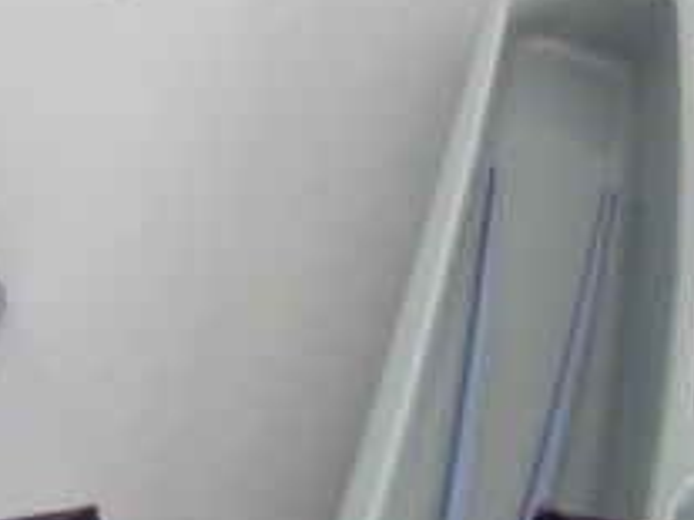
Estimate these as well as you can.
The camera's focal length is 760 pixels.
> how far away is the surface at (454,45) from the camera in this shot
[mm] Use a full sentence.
The z-distance from the camera to the surface at (454,45) is 368 millimeters.
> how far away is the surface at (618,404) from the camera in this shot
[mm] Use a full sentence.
The z-distance from the camera to the surface at (618,404) is 245 millimeters.
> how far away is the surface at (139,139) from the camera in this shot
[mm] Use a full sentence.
The z-distance from the camera to the surface at (139,139) is 320 millimeters.
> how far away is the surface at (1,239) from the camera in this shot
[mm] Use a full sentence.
The z-distance from the camera to the surface at (1,239) is 285 millimeters.
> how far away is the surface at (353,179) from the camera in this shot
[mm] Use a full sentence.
The z-distance from the camera to the surface at (353,179) is 311 millimeters.
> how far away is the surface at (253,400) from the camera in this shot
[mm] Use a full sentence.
The z-distance from the camera to the surface at (253,400) is 253 millimeters.
